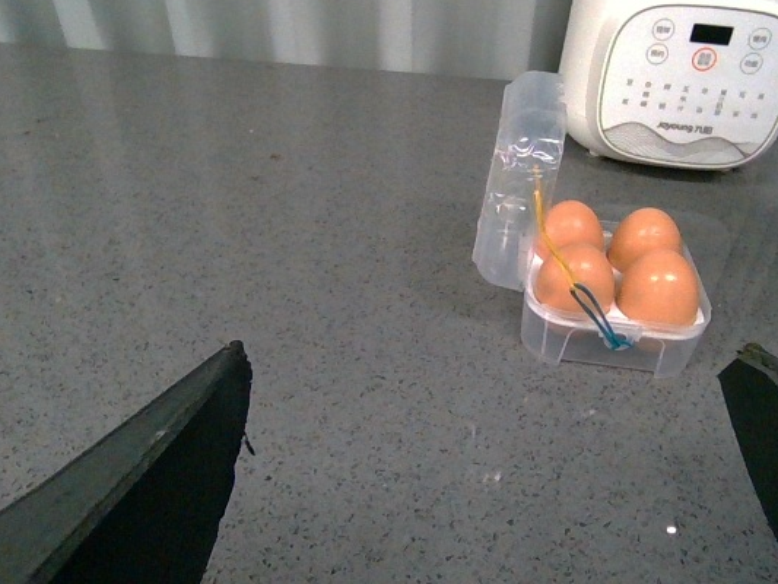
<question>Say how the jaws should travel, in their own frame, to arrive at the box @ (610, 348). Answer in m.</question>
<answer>right 0.084 m, down 0.132 m and forward 0.160 m</answer>
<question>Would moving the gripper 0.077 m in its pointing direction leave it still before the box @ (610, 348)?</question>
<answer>yes</answer>
